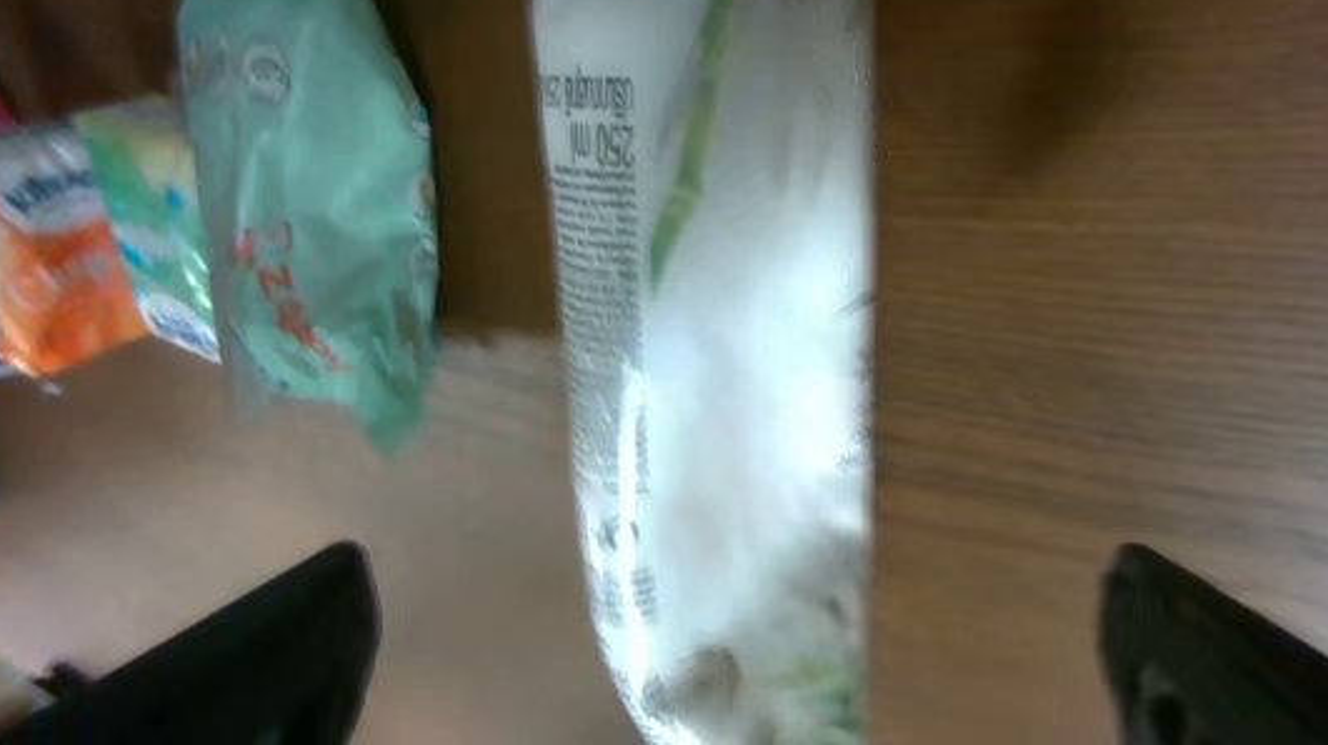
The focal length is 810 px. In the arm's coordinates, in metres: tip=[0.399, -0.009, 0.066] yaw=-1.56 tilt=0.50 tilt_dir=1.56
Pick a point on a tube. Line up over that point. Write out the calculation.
Tube: at (714, 346)
Spot straight below the gripper: (915, 333)
Error right in the picture: about -0.010 m
Error up in the picture: about 0.022 m
Picture right, in the arm's axes = (cos(yaw), sin(yaw)) = (cos(-1.56), sin(-1.56)) = (0.011, -1.000)
Picture up, in the arm's axes = (-sin(yaw), cos(yaw)) = (1.000, 0.011)
Move = error right * picture right + error up * picture up = -0.010 * (0.011, -1.000) + 0.022 * (1.000, 0.011) = (0.022, 0.010) m
Goal = tip + move = (0.399, -0.009) + (0.022, 0.010) = (0.421, 0.001) m
Distance to move = sqrt(0.022^2 + 0.010^2) = 0.024 m
Lined up before moving (within 0.02 m)? 0.024 >= 0.02, so no
